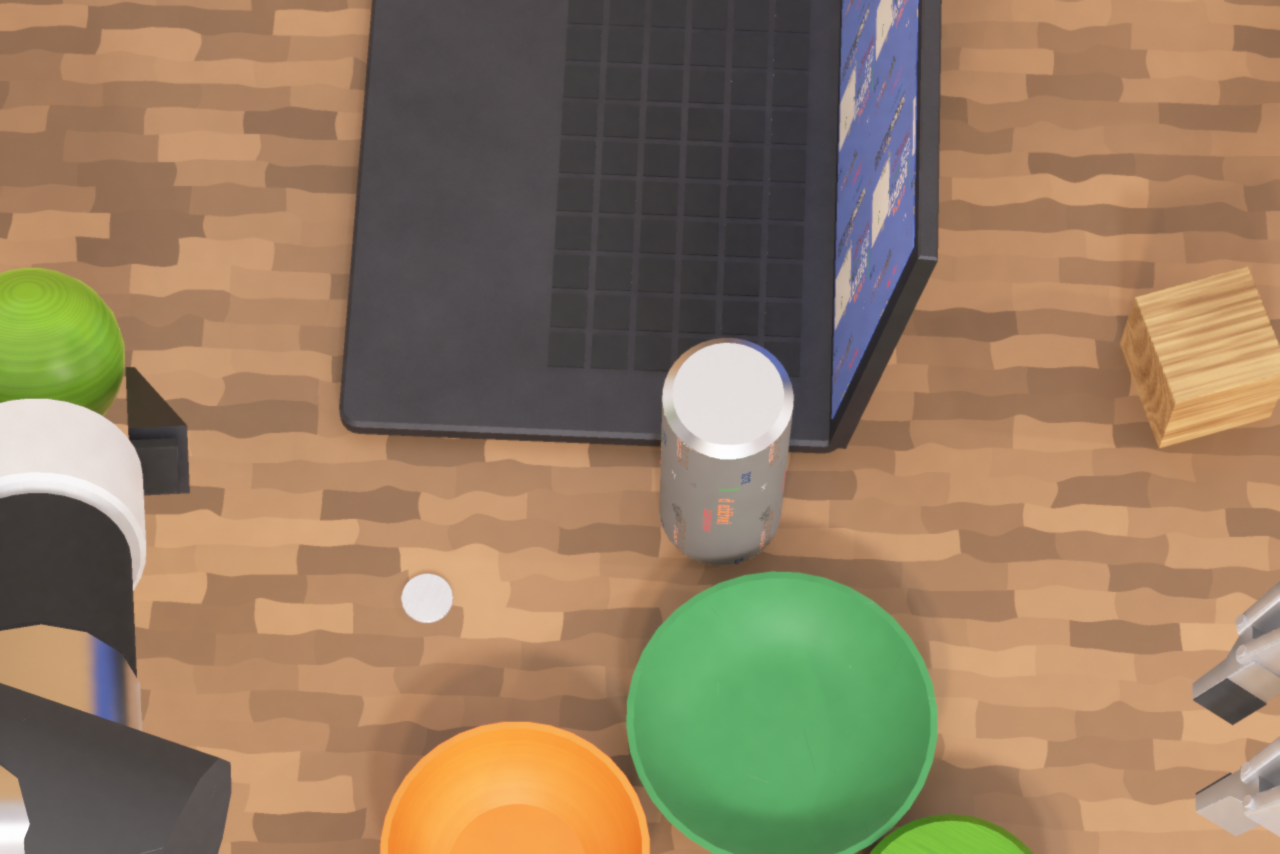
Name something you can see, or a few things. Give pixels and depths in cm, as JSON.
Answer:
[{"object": "bowl", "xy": [782, 717], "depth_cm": 156.5}, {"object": "block", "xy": [1202, 356], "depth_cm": 157.7}]

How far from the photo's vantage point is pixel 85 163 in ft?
5.469

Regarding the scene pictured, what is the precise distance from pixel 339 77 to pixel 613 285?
6.62 inches

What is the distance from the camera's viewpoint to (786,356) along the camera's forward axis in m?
1.618

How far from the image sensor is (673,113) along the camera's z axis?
166.3 centimetres

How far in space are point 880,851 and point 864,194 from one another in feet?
0.915

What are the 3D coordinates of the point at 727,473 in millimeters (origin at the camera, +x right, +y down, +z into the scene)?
(36, 19, 1489)

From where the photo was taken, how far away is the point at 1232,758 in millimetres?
1563

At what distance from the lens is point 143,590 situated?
158.9cm

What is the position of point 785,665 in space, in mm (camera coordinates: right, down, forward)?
(62, 102, 1574)

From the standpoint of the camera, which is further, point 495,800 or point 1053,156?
point 1053,156

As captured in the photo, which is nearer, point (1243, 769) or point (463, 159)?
point (1243, 769)

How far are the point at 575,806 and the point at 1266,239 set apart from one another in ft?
1.344

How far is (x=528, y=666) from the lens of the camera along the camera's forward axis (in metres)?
1.577

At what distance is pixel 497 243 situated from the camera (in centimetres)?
163.9

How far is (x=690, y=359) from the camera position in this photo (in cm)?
148.6

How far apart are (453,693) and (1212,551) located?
336mm

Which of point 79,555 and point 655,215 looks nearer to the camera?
point 79,555
